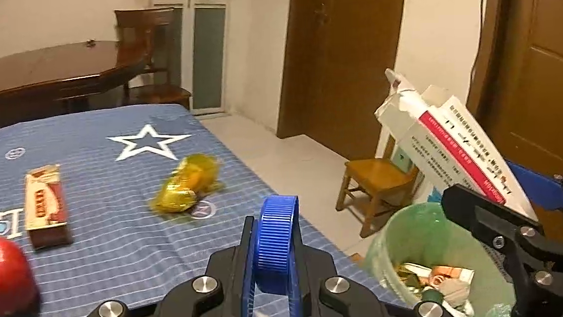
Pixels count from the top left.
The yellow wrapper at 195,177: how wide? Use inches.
1.9 inches
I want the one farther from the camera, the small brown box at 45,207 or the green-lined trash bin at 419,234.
the green-lined trash bin
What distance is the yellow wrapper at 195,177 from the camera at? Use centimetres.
37.8 centimetres
